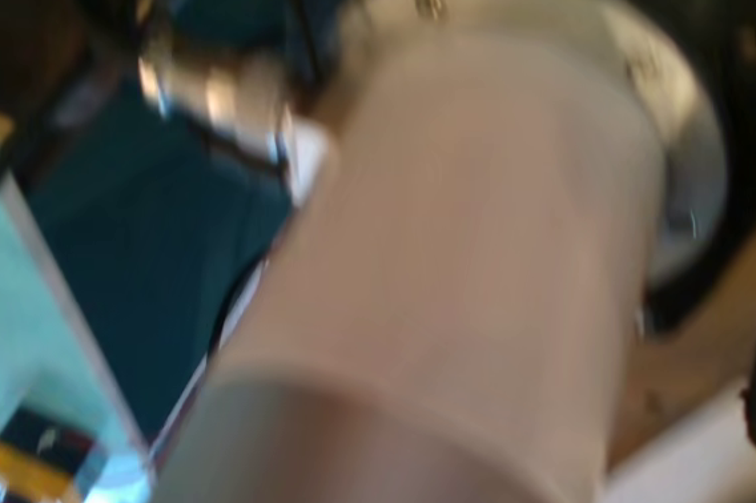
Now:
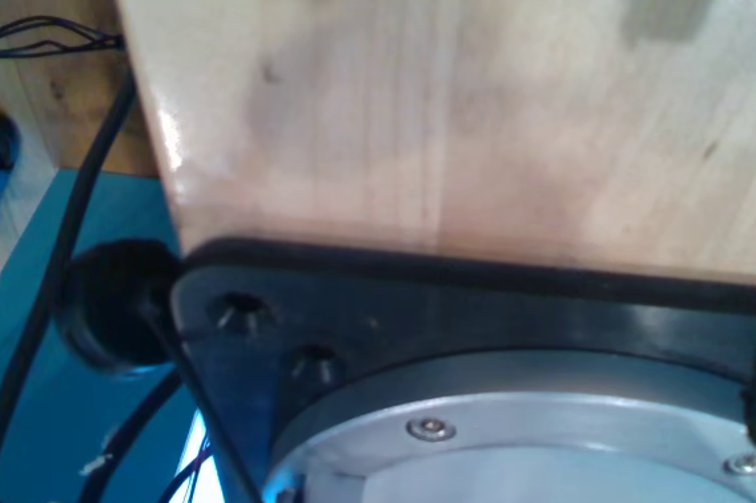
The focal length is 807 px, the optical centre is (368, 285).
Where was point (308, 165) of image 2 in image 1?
out of view
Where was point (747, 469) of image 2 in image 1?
[650, 80]
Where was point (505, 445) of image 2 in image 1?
[485, 28]
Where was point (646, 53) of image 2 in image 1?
out of view
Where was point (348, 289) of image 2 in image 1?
out of view
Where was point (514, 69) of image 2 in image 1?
out of view
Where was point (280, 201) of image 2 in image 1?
out of view
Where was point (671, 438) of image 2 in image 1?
[598, 39]
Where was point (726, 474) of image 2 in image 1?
[634, 83]
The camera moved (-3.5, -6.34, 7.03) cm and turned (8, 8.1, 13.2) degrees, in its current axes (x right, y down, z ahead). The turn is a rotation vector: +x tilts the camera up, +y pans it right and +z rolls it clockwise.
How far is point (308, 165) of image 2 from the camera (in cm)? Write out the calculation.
Same point in image 1: out of view, so can't triangulate
Estimated depth: about 12.1 cm
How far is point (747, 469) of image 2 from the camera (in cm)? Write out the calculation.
Same point in image 1: (650, 80)
Lens distortion: small
With the camera's turn undone = (650, 80) rotated by (-8, -8.1, -13.2) degrees = (484, 158)
Disparity in y = 158 - 469 = -311 px
Pixels from centre = 158 - 285 = -127 px
Depth = (focal length * move down - pixels from centre * move ahead) / disparity = (807 * (-6.34) - (-127) * 7.03) / (-311) = (-5116.38 - (-892.81)) / (-311) = -4223.57 / (-311) = 13.6 cm
